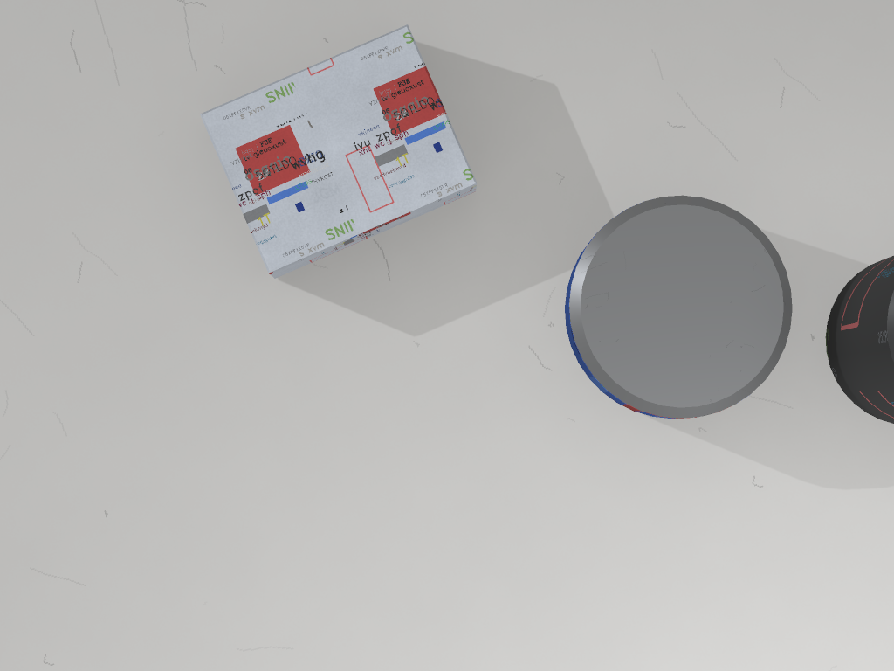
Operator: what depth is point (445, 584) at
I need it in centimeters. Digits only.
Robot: 74.7
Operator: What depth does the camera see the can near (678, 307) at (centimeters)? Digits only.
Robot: 71.7
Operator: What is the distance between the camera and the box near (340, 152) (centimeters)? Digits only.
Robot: 72.5
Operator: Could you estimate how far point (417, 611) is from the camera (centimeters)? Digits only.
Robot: 74.7
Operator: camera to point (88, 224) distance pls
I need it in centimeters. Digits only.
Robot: 75.3
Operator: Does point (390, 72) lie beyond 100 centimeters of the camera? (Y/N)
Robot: N.
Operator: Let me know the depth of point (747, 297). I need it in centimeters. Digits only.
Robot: 71.7
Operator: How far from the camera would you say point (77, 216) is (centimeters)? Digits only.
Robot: 75.3
